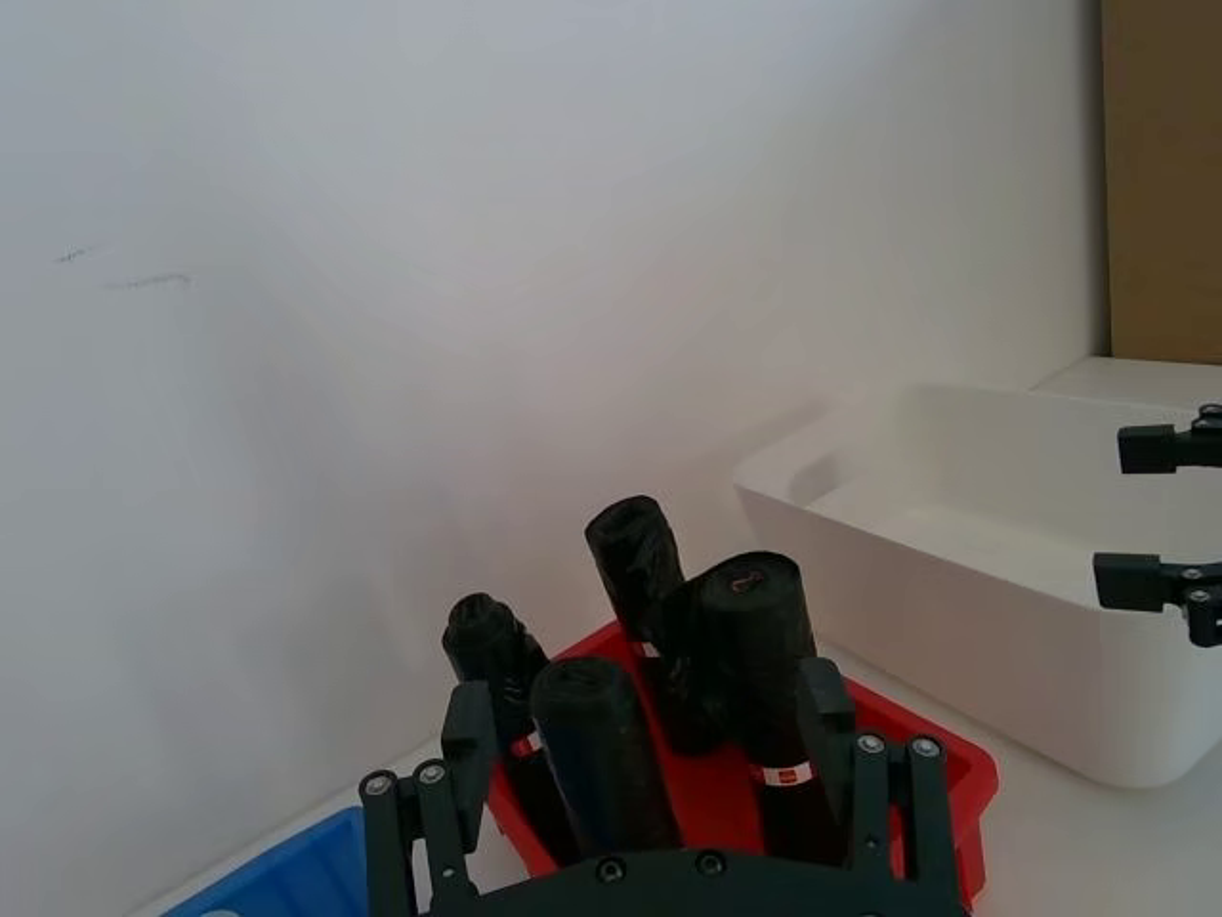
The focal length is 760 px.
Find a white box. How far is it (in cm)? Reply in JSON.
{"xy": [944, 514], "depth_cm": 60.4}
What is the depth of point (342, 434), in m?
0.47
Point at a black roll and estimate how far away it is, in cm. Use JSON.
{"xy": [587, 707], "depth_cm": 27.0}
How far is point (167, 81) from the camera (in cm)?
40.1
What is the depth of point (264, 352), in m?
0.45
